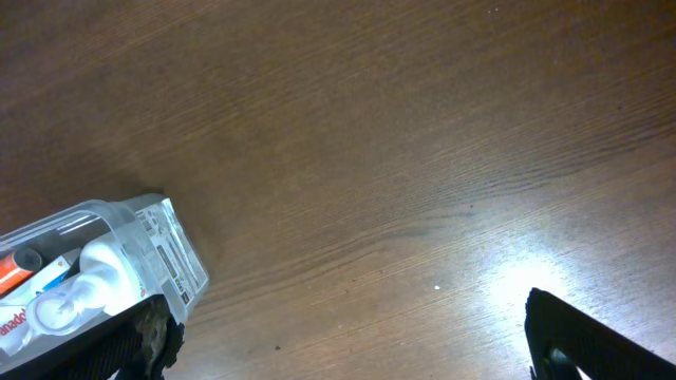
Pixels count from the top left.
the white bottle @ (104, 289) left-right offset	17cm to the left
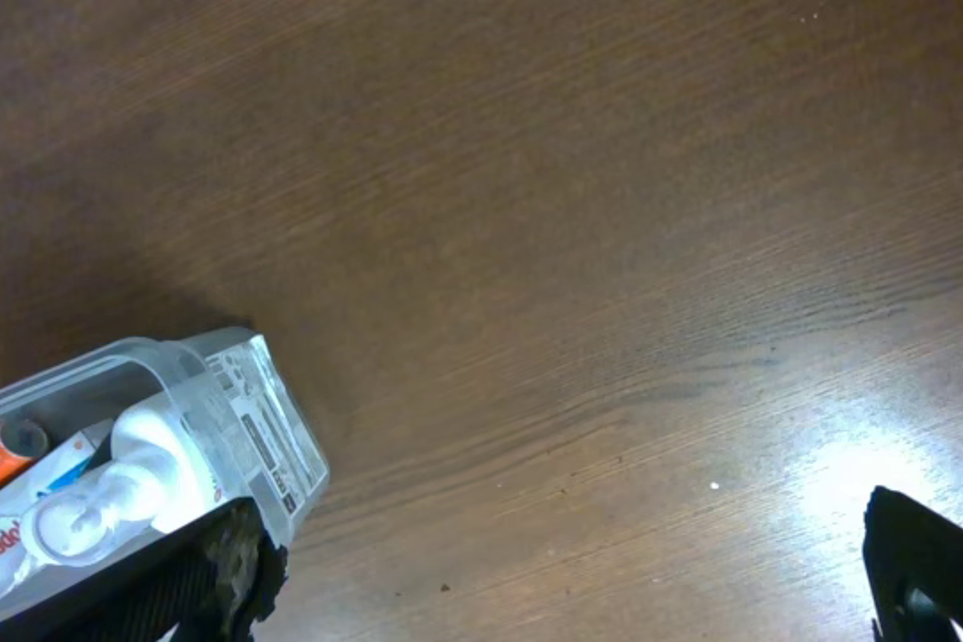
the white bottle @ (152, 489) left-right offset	17cm to the left
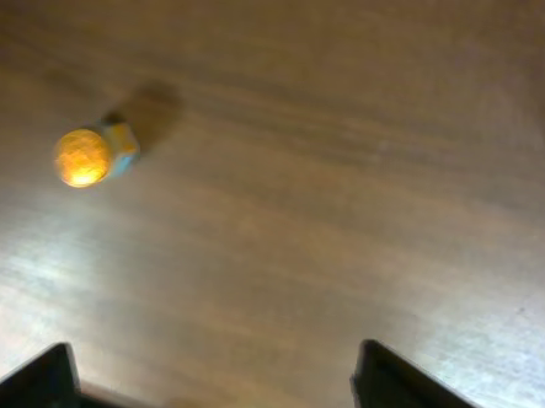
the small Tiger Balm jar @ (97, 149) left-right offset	9cm to the left
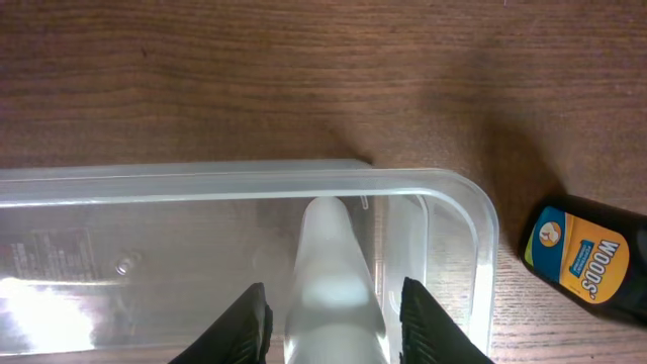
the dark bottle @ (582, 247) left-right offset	13cm to the right
